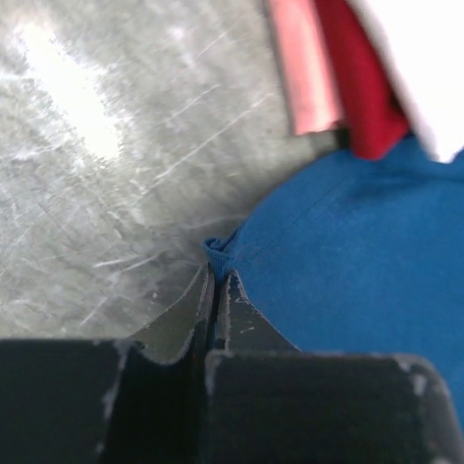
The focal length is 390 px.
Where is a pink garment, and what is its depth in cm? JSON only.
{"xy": [315, 106], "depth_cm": 22.2}
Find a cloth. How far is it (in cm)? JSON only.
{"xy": [405, 252], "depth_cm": 27.3}
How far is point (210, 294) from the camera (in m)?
0.11
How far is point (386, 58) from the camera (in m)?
0.19
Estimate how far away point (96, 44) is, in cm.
19.0
